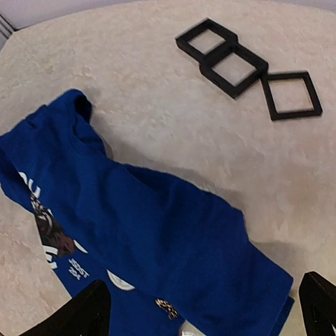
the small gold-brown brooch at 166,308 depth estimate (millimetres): 208
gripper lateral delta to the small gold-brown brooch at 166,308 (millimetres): 34 left
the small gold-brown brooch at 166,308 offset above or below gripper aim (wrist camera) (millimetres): 128 down
